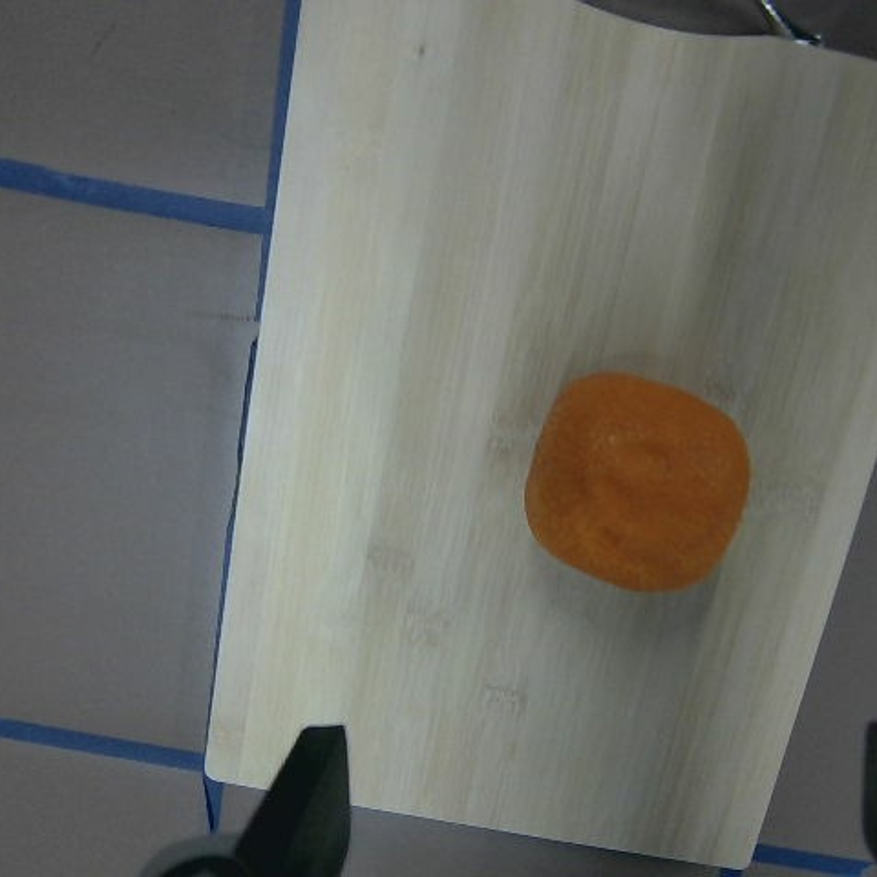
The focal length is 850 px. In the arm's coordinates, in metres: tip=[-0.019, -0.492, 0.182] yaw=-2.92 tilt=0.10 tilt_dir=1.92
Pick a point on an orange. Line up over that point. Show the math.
Orange: pixel (638, 479)
Spot straight below the gripper: (568, 544)
Offset right in the picture: about 0.021 m
Offset up in the picture: about 0.022 m
Picture right, in the arm's axes = (cos(yaw), sin(yaw)) = (cos(-2.92), sin(-2.92)) = (-0.976, -0.220)
Picture up, in the arm's axes = (-sin(yaw), cos(yaw)) = (0.220, -0.976)
Move = offset right * picture right + offset up * picture up = 0.021 * (-0.976, -0.220) + 0.022 * (0.220, -0.976) = (-0.016, -0.026) m
Target = tip + move = (-0.019, -0.492) + (-0.016, -0.026) = (-0.035, -0.518) m
Length of the move = sqrt((-0.016)^2 + (-0.026)^2) = 0.031 m
Lined up already (within 0.02 m)? 0.031 >= 0.02, so no
